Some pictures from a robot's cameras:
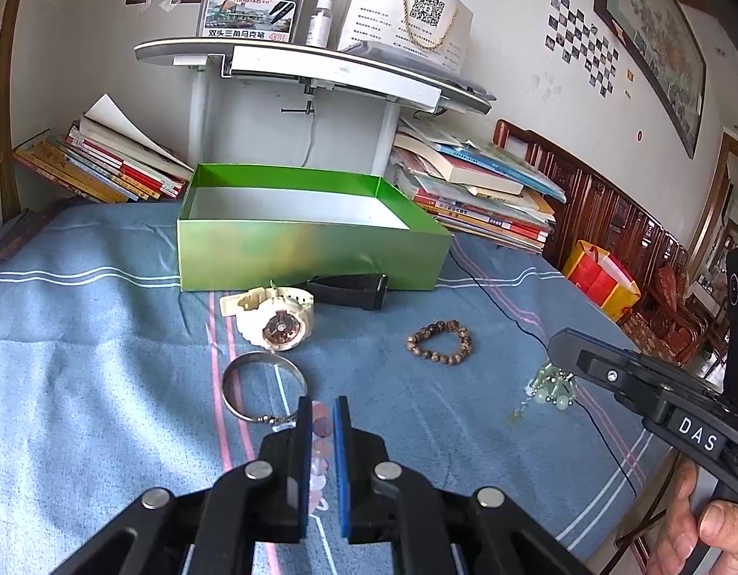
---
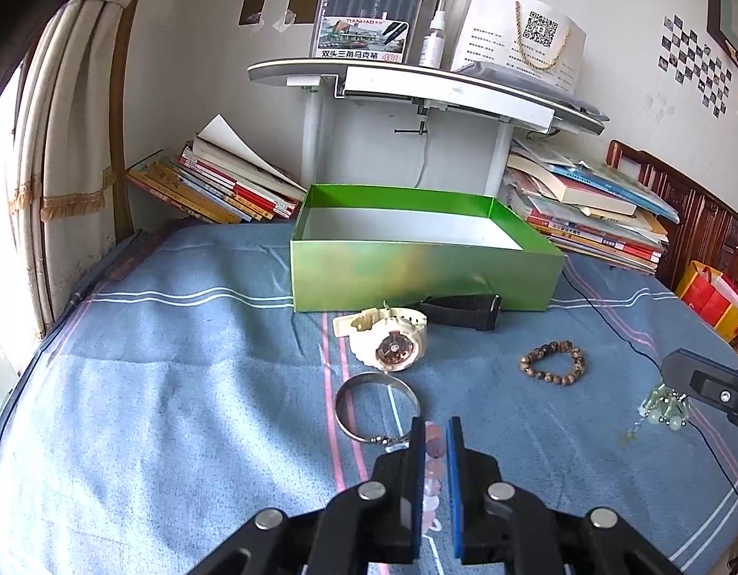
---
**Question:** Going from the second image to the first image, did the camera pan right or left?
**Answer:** Right.

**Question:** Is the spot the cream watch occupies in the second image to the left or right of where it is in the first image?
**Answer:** Right.

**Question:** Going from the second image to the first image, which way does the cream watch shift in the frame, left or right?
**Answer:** Left.

